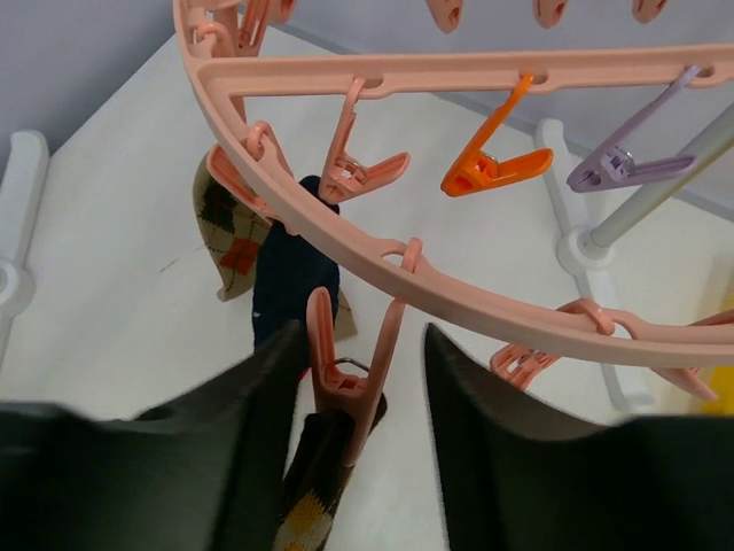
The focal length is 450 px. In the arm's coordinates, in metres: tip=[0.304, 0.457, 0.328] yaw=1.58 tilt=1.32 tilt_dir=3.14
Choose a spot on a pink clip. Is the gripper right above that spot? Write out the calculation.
Pink clip: at (356, 395)
Going straight down, the gripper lands at: (360, 329)
Offset right in the picture ≈ 0.000 m
Offset up in the picture ≈ -0.021 m
Picture right, in the arm's axes = (cos(yaw), sin(yaw)) = (cos(1.58), sin(1.58)) = (-0.009, 1.000)
Picture up, in the arm's axes = (-sin(yaw), cos(yaw)) = (-1.000, -0.009)
Move = offset right × picture right + offset up × picture up = 0.000 × (-0.009, 1.000) + (-0.021) × (-1.000, -0.009) = (0.021, 0.000) m
Target = tip + move = (0.304, 0.457) + (0.021, 0.000) = (0.325, 0.457) m
Distance to move = √(0.021² + 0.000²) = 0.021 m
Lined up (within 0.02 m)? 0.021 ≥ 0.02, so no
